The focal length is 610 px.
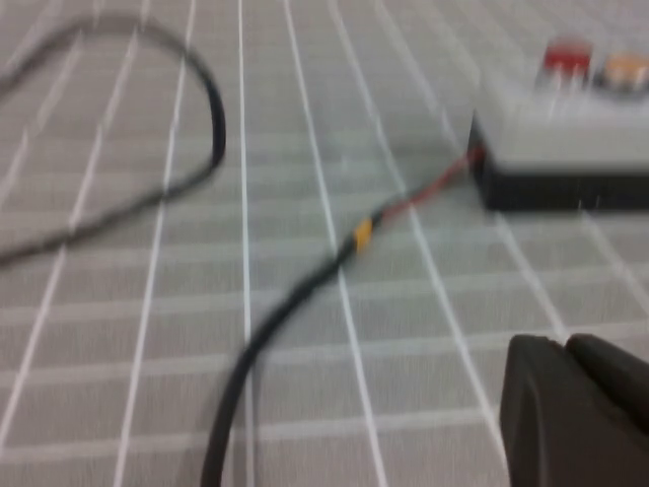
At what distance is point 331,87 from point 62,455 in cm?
34.6

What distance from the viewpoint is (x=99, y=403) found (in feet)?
0.849

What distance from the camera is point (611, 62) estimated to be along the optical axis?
0.338 meters

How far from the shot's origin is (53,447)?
0.796 feet

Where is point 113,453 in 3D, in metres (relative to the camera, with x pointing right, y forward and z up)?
(-0.080, 0.240, -0.078)

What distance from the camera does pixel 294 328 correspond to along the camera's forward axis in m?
0.290

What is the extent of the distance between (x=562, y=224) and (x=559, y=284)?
0.051 meters

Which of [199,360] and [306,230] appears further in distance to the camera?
[306,230]

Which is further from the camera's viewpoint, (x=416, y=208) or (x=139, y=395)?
(x=416, y=208)

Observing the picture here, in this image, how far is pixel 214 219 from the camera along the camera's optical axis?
358mm

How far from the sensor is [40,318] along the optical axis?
29.8 centimetres

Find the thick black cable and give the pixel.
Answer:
[255,346]

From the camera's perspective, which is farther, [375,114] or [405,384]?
[375,114]

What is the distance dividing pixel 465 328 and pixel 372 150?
168mm

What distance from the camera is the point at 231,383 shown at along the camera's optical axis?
26.1 cm

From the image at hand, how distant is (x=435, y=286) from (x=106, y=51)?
403 millimetres

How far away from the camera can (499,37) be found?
564 mm

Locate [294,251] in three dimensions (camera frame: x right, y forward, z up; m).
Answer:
(-0.013, 0.335, 0.000)
